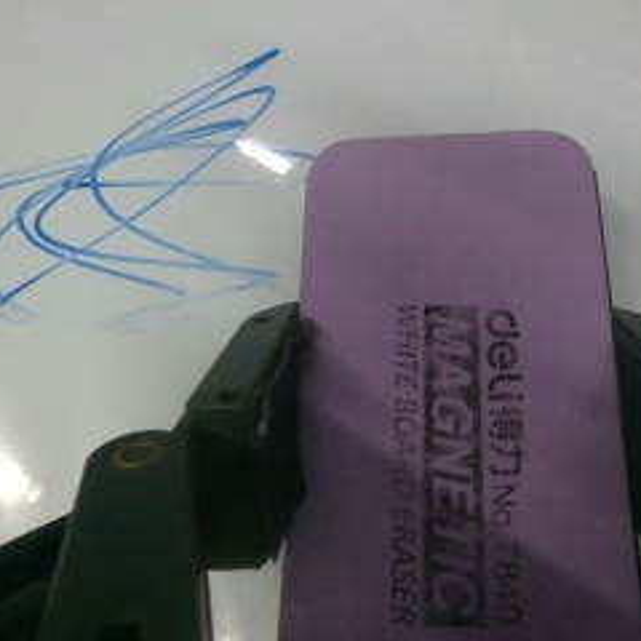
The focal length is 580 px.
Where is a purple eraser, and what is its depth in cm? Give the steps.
Location: (460, 540)
Endpoints: (303, 387), (615, 387)
Size in pixels = 615 - 303 = 312 px
Real size ≈ 4.7 cm
Distance = focal length · real size / size in pixels = 580 · 4.7 / 312 = 8.7 cm
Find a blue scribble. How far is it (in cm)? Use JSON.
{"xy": [201, 124], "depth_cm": 14.0}
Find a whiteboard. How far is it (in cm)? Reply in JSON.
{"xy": [36, 311], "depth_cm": 12.8}
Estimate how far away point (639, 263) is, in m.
0.123
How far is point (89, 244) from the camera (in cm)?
13.2
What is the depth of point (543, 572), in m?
0.078
